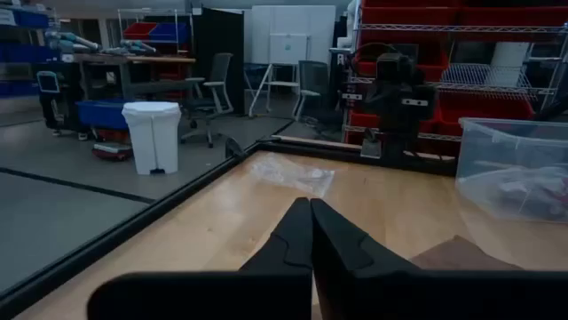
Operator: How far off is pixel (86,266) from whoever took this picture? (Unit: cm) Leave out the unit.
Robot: 34
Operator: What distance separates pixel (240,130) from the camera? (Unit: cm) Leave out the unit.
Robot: 437
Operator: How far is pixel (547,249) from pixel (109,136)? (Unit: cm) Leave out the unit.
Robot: 356
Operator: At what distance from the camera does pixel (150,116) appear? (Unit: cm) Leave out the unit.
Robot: 242
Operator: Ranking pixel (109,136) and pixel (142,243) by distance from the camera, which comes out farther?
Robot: pixel (109,136)
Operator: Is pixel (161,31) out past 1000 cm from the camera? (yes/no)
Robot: no
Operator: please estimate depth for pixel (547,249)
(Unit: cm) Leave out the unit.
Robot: 42
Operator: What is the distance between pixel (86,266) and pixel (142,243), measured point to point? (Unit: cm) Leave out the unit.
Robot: 7
